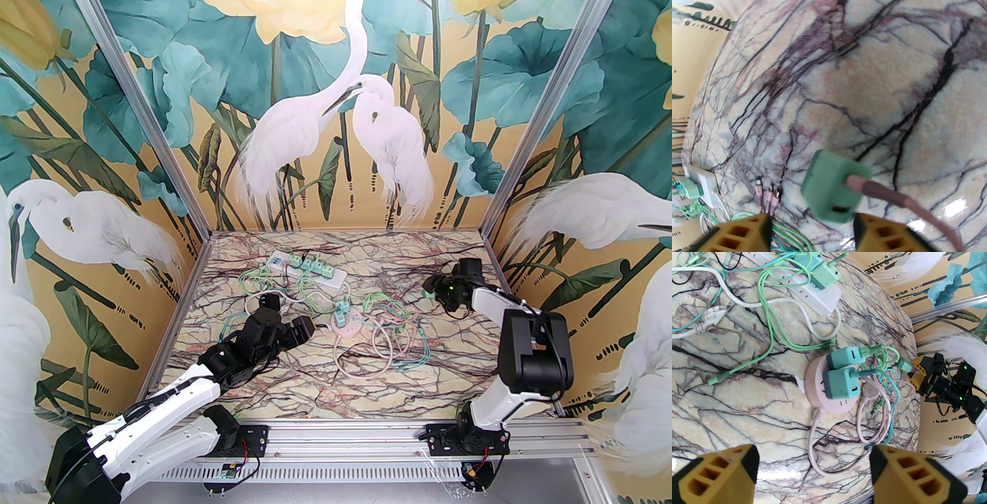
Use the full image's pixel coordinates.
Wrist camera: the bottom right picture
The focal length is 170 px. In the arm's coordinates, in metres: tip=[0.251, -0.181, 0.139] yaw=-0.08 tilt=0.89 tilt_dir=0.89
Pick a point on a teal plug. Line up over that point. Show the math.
Teal plug: pixel (840, 382)
Going straight down, the gripper lands at: (748, 426)
Gap right in the image ≈ 0.100 m
Gap up in the image ≈ 0.060 m
Image right, in the arm's axes = (cos(yaw), sin(yaw)) = (cos(-0.08), sin(-0.08)) = (0.997, -0.080)
Image up, in the arm's axes = (-sin(yaw), cos(yaw)) = (0.080, 0.997)
Move = gap right × image right + gap up × image up = 0.100 × (0.997, -0.080) + 0.060 × (0.080, 0.997) = (0.105, 0.052) m
Target = tip + move = (0.251, -0.181) + (0.105, 0.052) = (0.356, -0.129) m
Distance to move = √(0.105² + 0.052²) = 0.117 m
Lined up already (within 0.02 m)? 0.117 ≥ 0.02, so no
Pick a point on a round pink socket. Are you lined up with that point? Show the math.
Round pink socket: pixel (814, 395)
Going straight down, the gripper lands at: (748, 426)
Gap right in the image ≈ 0.090 m
Gap up in the image ≈ 0.045 m
Image right, in the arm's axes = (cos(yaw), sin(yaw)) = (cos(-0.08), sin(-0.08)) = (0.997, -0.080)
Image up, in the arm's axes = (-sin(yaw), cos(yaw)) = (0.080, 0.997)
Move = gap right × image right + gap up × image up = 0.090 × (0.997, -0.080) + 0.045 × (0.080, 0.997) = (0.093, 0.038) m
Target = tip + move = (0.251, -0.181) + (0.093, 0.038) = (0.344, -0.143) m
Distance to move = √(0.093² + 0.038²) = 0.100 m
Lined up (within 0.02 m)? 0.100 ≥ 0.02, so no
